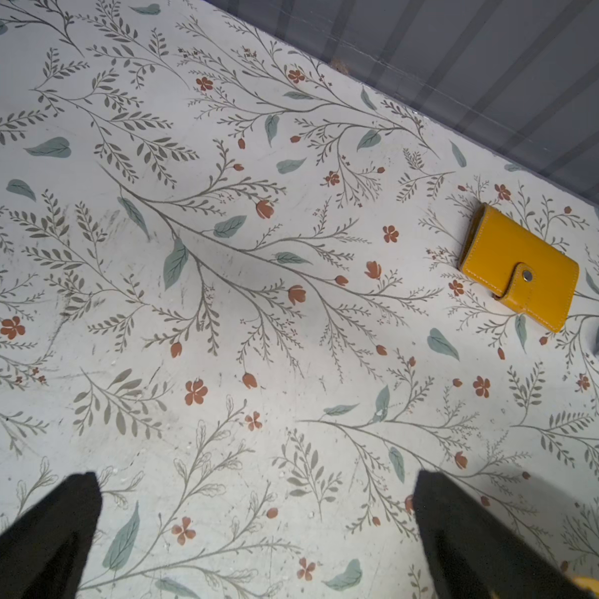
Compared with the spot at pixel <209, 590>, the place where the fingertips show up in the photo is higher.
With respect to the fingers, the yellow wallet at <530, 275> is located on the right.
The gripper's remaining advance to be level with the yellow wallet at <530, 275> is 21.2 cm.
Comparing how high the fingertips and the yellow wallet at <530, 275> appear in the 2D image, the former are lower.
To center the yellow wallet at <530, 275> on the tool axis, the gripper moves 24.7 cm right and 2.9 cm down.
